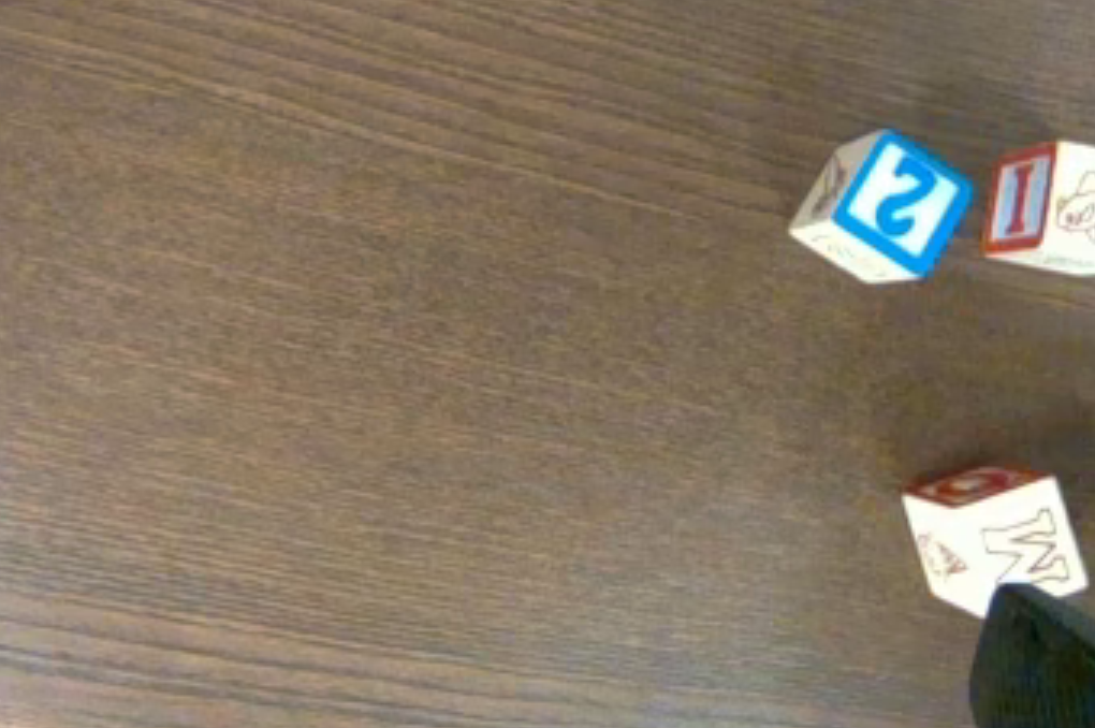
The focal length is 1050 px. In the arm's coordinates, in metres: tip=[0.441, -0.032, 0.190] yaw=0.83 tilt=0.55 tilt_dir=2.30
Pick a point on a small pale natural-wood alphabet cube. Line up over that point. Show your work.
Small pale natural-wood alphabet cube: at (990, 523)
Where the gripper would land: (419, 461)
Offset right in the image ≈ 0.149 m
Offset up in the image ≈ -0.013 m
Image right, in the arm's axes = (cos(yaw), sin(yaw)) = (cos(0.83), sin(0.83)) = (0.675, 0.738)
Image up, in the arm's axes = (-sin(yaw), cos(yaw)) = (-0.738, 0.675)
Move = offset right × image right + offset up × image up = 0.149 × (0.675, 0.738) + (-0.013) × (-0.738, 0.675) = (0.110, 0.101) m
Target = tip + move = (0.441, -0.032) + (0.110, 0.101) = (0.551, 0.069) m
Length of the move = √(0.110² + 0.101²) = 0.149 m
Lined up to begin with (within 0.02 m)? 0.149 ≥ 0.02, so no
